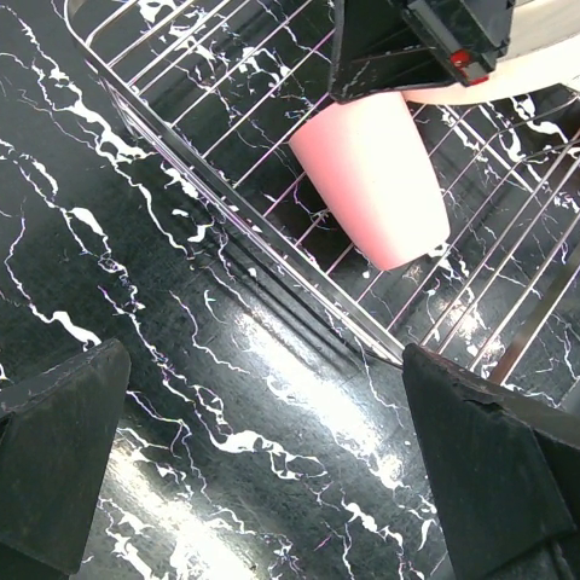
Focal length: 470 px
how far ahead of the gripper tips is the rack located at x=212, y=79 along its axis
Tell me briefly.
Roughly 28.0 cm.
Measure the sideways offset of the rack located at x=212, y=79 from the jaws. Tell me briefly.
Best guess: 4.8 cm to the left.
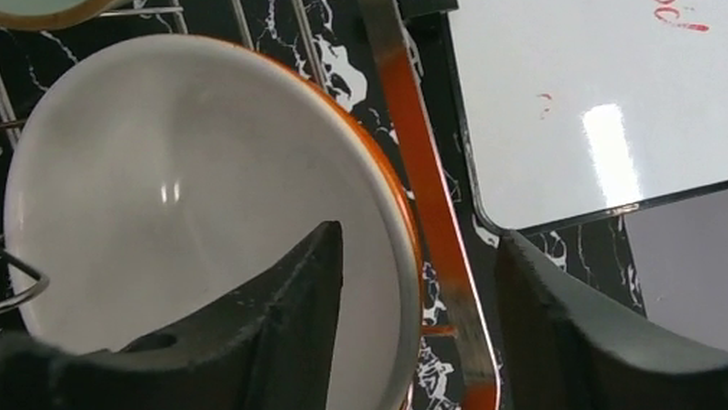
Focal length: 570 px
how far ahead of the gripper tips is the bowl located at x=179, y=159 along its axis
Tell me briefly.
Roughly 2.4 cm.
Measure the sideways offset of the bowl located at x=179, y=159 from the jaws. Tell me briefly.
Best guess: 6.8 cm to the left.
